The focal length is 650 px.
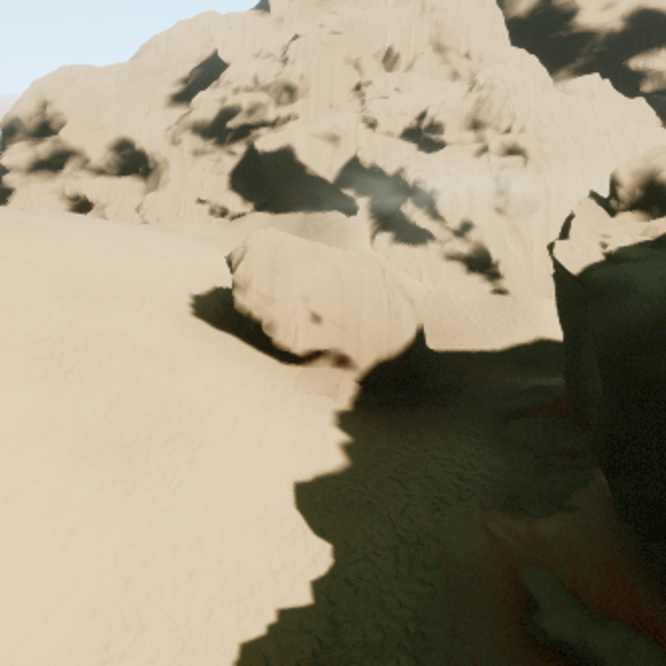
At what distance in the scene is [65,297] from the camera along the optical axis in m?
27.5

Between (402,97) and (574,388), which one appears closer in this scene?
(574,388)

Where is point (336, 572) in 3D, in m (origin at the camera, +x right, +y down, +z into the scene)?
(0.00, 6.43, 17.20)

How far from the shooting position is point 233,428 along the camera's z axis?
21.9m

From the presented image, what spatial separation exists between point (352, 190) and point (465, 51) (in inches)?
1027

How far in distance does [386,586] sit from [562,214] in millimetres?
34690

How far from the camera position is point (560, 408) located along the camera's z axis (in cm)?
2701

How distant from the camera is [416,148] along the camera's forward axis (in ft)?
183

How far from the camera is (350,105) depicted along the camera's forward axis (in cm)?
6557

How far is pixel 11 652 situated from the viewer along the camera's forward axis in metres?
11.9

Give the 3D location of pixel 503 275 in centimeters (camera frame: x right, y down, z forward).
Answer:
(1024, -348, 4266)

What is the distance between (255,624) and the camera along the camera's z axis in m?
14.8

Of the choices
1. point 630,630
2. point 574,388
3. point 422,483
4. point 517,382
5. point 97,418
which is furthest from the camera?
point 517,382

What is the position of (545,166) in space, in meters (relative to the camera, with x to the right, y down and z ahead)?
(13.72, -10.98, 46.46)

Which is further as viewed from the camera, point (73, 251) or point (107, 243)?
point (107, 243)

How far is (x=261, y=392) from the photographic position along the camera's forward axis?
81.9ft

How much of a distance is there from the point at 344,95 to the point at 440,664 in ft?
200

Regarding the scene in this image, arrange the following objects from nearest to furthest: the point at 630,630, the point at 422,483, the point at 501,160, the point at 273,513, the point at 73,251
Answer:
the point at 630,630, the point at 273,513, the point at 422,483, the point at 73,251, the point at 501,160

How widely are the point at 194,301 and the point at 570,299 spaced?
17.0m

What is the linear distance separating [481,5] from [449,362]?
65067mm

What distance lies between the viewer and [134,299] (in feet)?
97.5

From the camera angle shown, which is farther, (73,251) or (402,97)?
(402,97)

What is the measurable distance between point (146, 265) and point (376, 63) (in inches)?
1672
